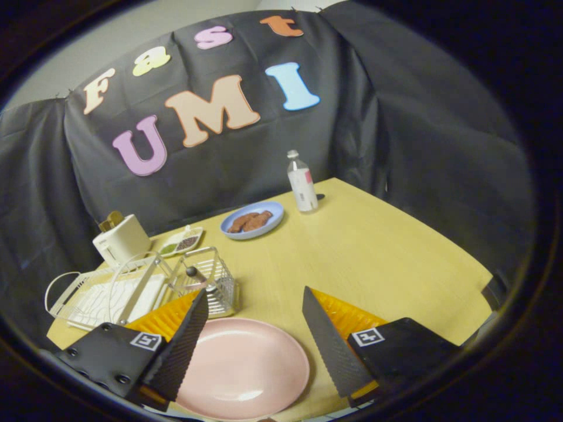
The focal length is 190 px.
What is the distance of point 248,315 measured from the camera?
27.8 cm

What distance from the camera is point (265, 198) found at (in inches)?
35.36

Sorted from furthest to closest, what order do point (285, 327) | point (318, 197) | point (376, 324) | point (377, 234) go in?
1. point (318, 197)
2. point (377, 234)
3. point (285, 327)
4. point (376, 324)

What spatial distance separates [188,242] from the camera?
1.836 feet

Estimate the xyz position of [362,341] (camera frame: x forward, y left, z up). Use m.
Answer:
(0.064, -0.042, -0.069)

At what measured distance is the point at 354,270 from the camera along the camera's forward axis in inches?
12.69

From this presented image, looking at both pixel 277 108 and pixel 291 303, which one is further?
pixel 277 108

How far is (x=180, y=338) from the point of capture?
69mm

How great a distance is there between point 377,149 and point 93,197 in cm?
157.1

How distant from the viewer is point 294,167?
52.6cm

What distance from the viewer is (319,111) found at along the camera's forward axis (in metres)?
0.743

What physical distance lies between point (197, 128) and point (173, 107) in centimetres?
18.6

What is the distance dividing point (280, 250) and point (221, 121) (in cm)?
68.3

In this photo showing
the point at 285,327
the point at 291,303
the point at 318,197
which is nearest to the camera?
the point at 285,327

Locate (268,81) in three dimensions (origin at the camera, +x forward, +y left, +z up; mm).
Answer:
(667, 28, 663)

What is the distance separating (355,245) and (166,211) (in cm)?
89.2

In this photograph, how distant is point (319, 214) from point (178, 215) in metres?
0.722

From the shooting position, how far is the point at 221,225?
592 mm

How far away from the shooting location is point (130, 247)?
50.5 centimetres

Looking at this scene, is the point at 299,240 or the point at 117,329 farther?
the point at 299,240

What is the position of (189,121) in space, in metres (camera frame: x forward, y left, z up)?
(0.706, 0.398, 0.473)

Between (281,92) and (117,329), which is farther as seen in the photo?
(281,92)

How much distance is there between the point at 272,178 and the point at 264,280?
60.2 centimetres
